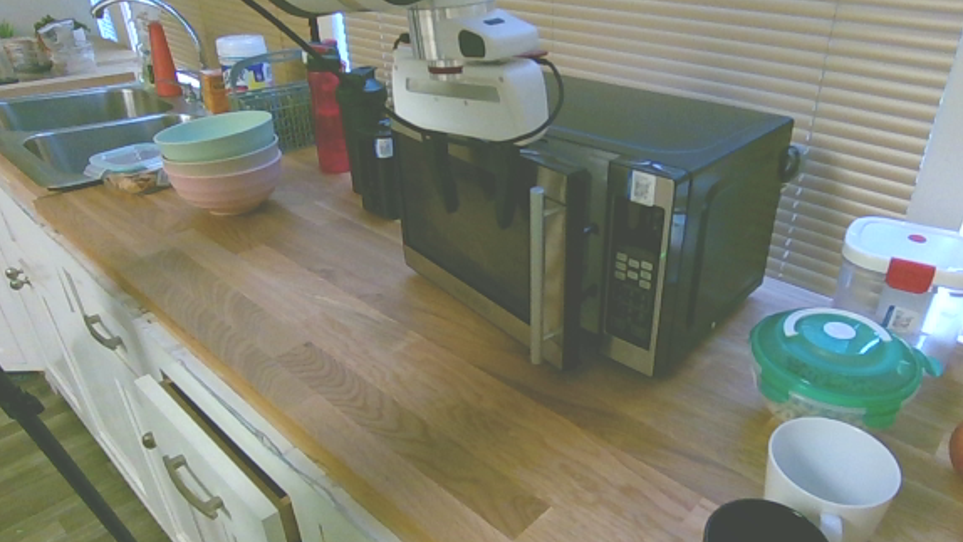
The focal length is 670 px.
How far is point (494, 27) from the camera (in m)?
0.60
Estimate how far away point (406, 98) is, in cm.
71.6
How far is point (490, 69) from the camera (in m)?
0.60
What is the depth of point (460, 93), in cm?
65.6
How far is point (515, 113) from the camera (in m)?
0.61
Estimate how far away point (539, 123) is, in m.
0.63
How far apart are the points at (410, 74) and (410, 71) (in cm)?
0.6
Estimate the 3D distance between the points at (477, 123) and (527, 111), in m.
0.07
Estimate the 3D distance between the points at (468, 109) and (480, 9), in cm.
9.3
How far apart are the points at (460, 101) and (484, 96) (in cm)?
3.6
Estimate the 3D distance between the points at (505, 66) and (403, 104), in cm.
17.5
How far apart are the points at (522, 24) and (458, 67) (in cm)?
7.3
